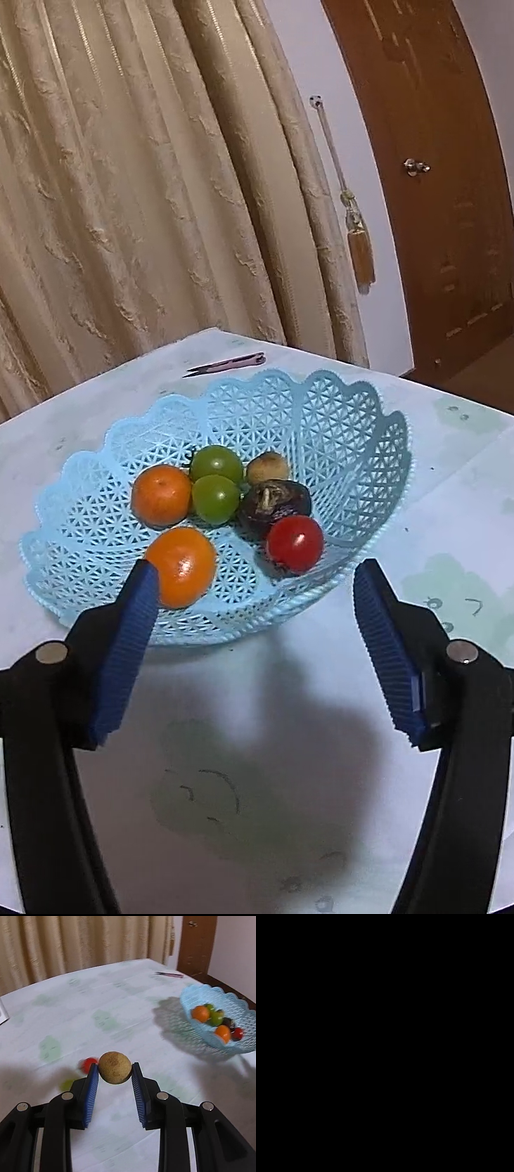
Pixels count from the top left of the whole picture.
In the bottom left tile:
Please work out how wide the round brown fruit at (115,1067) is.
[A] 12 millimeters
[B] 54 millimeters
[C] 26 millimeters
[C] 26 millimeters
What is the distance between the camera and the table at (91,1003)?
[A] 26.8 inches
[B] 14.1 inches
[B] 14.1 inches
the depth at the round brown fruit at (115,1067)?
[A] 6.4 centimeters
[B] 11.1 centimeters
[B] 11.1 centimeters
